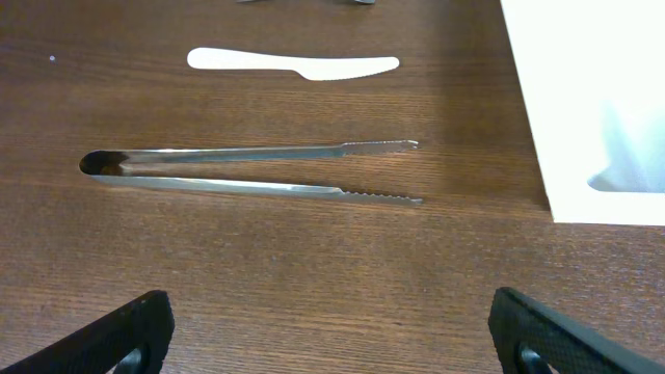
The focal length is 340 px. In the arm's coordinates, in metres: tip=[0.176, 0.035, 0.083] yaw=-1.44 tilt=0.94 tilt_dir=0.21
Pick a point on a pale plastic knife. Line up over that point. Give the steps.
Pale plastic knife: pixel (319, 69)
Where the gripper would land: (348, 333)
Gap right in the image ≈ -0.022 m
Gap up in the image ≈ 0.193 m
Image right, in the arm's axes = (cos(yaw), sin(yaw)) = (cos(-1.44), sin(-1.44)) = (0.130, -0.991)
Image up, in the arm's axes = (-sin(yaw), cos(yaw)) = (0.991, 0.130)
Move = gap right × image right + gap up × image up = -0.022 × (0.130, -0.991) + 0.193 × (0.991, 0.130) = (0.188, 0.047) m
Target = tip + move = (0.176, 0.035) + (0.188, 0.047) = (0.364, 0.082) m
Length of the move = √(0.188² + 0.047²) = 0.194 m
Lined up to begin with (within 0.02 m)? 0.194 ≥ 0.02, so no
